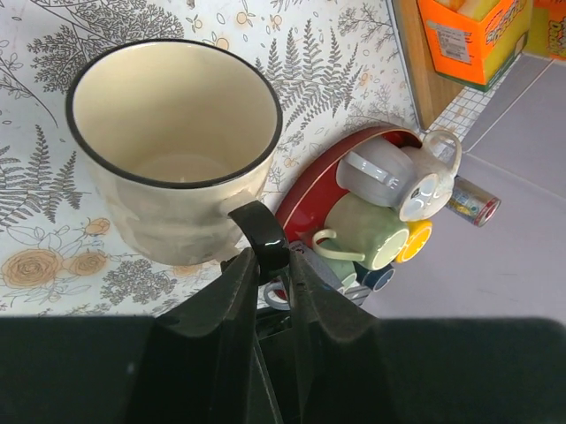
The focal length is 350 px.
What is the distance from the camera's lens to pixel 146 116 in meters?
0.173

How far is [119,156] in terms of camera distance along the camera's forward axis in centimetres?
17.2

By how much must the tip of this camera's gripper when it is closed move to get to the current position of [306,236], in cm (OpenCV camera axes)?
(4.4, 1.2, 34.3)

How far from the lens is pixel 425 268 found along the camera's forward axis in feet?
2.376

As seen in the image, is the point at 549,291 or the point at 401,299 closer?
the point at 549,291

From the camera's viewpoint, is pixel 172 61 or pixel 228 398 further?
pixel 172 61

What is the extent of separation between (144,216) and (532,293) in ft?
2.279

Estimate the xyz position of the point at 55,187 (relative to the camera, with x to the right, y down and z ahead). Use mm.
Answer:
(-158, -20, 246)

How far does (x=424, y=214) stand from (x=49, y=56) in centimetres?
44.1

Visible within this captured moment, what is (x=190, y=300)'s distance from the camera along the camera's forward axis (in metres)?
0.089

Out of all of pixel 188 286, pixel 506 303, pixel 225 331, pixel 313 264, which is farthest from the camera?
pixel 506 303

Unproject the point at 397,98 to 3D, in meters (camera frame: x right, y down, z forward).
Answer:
(0.154, -0.148, 0.437)

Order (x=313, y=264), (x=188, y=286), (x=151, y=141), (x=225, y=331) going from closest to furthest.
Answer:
(x=225, y=331) → (x=151, y=141) → (x=188, y=286) → (x=313, y=264)

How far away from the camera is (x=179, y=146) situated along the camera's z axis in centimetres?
19.2

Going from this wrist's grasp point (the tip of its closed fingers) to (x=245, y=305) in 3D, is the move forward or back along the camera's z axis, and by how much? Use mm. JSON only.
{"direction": "back", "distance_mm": 59}

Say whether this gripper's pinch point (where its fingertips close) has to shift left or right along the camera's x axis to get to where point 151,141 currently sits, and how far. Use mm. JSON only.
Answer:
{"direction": "left", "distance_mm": 65}

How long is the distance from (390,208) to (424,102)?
14.7 cm

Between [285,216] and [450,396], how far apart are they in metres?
0.373

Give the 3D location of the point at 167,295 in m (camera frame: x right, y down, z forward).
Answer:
(-0.122, 0.090, 0.390)

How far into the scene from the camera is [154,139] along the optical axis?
0.184m

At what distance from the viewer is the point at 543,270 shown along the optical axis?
58.9 centimetres

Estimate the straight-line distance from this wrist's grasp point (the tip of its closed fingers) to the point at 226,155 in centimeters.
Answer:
6.8

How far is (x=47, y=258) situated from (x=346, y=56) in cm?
32.4

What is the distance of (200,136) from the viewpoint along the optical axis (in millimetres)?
190

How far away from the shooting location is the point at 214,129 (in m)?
0.185

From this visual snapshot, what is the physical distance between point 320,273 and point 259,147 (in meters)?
0.366

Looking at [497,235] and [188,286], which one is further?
[497,235]
